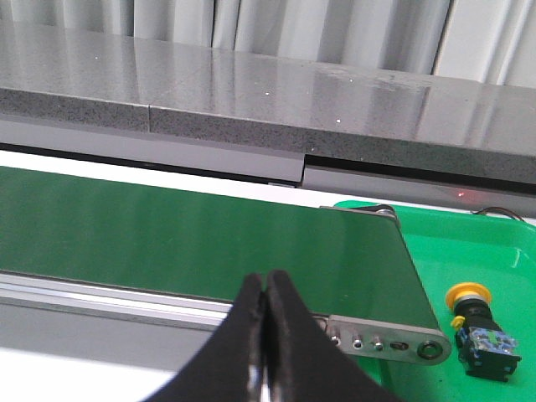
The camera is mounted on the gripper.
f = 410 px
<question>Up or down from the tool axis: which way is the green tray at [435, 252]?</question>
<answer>Down</answer>
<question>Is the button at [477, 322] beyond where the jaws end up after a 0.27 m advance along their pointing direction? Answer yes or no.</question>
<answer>No</answer>
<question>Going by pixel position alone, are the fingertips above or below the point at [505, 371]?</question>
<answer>Above</answer>
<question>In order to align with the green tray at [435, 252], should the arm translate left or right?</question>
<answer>Right</answer>
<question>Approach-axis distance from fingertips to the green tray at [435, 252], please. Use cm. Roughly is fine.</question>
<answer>34 cm</answer>
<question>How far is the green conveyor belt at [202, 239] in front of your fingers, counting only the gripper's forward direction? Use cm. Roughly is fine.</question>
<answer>21 cm</answer>
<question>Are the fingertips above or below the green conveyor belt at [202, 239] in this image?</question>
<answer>Below</answer>
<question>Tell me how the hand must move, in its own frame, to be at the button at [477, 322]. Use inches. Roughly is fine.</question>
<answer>7 in to the right, 6 in down and 7 in forward</answer>
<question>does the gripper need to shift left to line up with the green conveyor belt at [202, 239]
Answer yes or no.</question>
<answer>Yes</answer>
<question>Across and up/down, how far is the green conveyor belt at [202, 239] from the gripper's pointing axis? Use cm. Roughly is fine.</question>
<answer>6 cm to the left and 9 cm down</answer>
